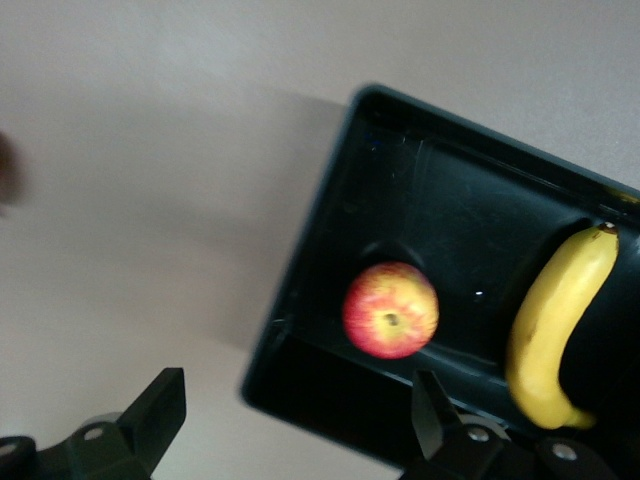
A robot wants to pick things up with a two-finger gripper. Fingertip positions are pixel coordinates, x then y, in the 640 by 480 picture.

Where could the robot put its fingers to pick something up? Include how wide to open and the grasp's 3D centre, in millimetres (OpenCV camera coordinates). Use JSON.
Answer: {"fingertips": [[333, 305], [444, 302]], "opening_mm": 90, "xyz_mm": [53, 49, 319]}

